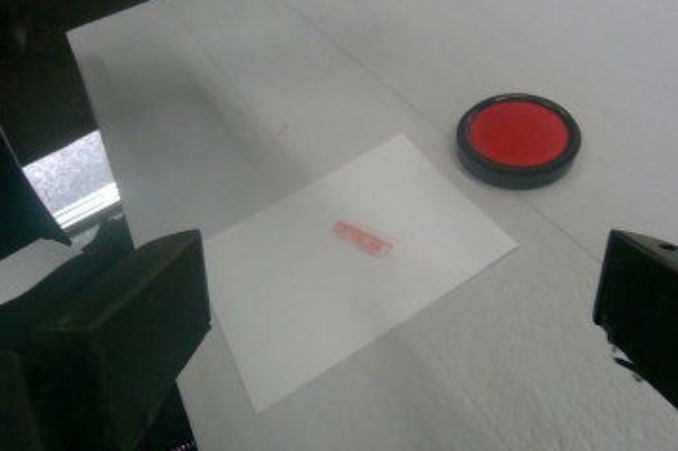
What distance separates the small red imprint located at (x=370, y=244) from the camera? No need to be exact.
224 millimeters
Between the paper located at (x=338, y=263) and the small red imprint located at (x=370, y=244), how far is it? No need to be exact.
20 millimeters
Before I go further, how long is the paper located at (x=338, y=263)? No need to be exact.
147 millimeters
